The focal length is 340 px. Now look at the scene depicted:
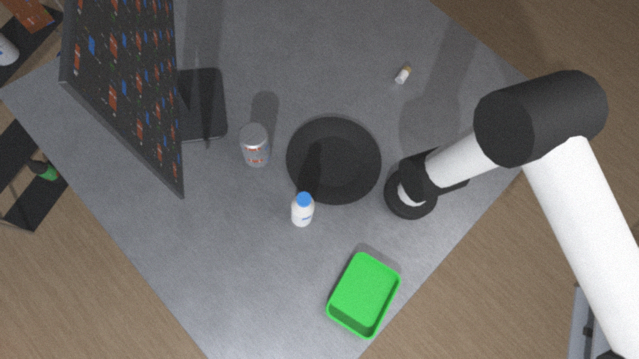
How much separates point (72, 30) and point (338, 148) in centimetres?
62.9

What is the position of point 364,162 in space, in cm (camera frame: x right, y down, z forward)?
(11.7, -4.5, 87.9)

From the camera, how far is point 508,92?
0.396 meters

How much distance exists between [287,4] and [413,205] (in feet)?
2.377

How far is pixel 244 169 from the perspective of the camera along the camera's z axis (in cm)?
85.3

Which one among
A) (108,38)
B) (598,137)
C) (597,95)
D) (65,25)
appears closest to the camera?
(65,25)

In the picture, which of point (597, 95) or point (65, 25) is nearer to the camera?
point (65, 25)

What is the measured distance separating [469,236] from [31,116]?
5.759ft

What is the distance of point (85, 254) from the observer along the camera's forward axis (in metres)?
1.520

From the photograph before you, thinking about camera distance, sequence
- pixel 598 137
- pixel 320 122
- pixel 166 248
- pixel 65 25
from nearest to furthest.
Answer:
pixel 65 25, pixel 166 248, pixel 320 122, pixel 598 137

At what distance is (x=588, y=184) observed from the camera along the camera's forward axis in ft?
1.325

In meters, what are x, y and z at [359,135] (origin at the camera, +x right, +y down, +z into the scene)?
(0.107, -0.116, 0.899)

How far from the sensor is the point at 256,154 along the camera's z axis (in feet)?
2.557

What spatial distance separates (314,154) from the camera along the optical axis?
87.8cm

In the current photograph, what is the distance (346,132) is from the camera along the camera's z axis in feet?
2.958

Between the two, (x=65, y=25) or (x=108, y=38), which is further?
(x=108, y=38)

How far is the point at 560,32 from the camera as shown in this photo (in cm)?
222.8

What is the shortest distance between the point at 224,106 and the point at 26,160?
40.70 inches

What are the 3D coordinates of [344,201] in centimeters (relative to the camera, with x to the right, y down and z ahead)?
(6.2, 5.3, 83.1)

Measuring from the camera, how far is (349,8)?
1.063 meters

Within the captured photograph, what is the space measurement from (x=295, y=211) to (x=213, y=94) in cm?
42.3

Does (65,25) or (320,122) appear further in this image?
(320,122)

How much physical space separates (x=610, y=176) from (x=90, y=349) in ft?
8.860
